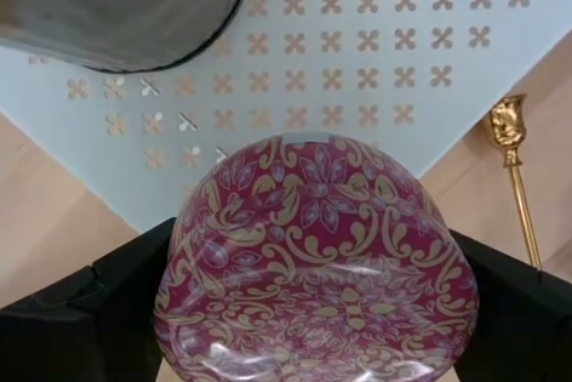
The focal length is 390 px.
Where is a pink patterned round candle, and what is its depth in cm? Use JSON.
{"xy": [320, 290], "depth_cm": 7.1}
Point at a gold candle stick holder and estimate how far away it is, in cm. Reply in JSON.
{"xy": [503, 121], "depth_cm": 25.3}
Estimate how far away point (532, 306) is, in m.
0.064
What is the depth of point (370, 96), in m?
0.125
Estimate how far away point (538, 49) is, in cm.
12.1
